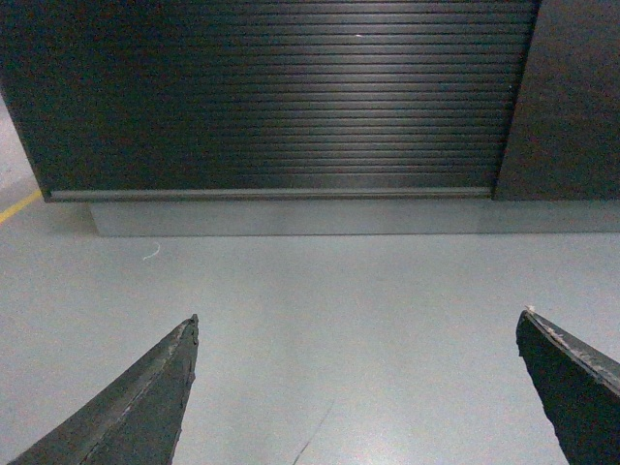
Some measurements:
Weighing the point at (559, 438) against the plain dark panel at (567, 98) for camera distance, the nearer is the point at (559, 438).
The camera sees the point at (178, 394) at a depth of 8.9cm.
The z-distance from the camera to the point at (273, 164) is 106.2cm.
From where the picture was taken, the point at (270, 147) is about 105.1cm away.
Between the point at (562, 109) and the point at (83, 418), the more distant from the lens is the point at (562, 109).
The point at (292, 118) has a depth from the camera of 104.1cm.
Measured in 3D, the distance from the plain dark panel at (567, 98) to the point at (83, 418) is 109.2cm.
